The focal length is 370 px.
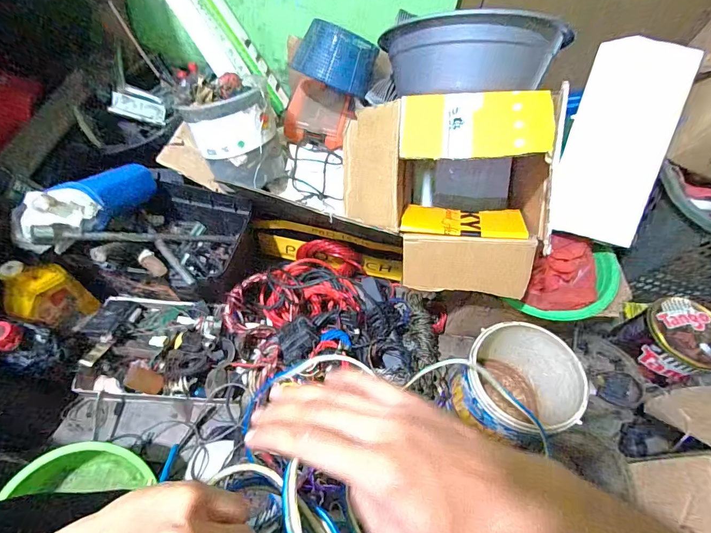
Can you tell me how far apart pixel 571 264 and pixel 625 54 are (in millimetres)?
367

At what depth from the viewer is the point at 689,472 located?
536mm

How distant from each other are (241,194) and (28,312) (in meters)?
0.427

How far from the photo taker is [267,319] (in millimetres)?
807

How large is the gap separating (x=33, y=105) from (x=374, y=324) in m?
0.809

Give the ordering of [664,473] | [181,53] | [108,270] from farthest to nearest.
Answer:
[181,53] → [108,270] → [664,473]

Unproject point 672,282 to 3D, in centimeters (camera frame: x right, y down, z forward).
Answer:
(67.0, 3.6, 80.7)

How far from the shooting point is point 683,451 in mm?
563

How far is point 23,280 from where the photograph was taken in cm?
62.4

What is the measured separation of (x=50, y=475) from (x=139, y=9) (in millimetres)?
920

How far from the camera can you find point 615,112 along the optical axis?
678mm

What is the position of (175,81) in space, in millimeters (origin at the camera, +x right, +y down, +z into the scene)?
(-410, -420, 848)

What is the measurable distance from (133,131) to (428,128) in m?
0.649

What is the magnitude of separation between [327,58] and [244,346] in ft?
1.908

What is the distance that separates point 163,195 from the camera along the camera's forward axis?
2.682ft

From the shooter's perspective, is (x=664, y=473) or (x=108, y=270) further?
(x=108, y=270)

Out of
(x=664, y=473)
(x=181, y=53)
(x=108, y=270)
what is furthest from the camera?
(x=181, y=53)

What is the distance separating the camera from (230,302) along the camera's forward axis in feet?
2.427

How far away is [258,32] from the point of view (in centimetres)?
84.9

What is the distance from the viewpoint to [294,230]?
0.827m

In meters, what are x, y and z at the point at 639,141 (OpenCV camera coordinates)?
(0.487, -0.214, 0.659)

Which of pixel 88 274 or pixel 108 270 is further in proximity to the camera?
pixel 88 274

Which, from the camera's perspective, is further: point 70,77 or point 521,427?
point 70,77
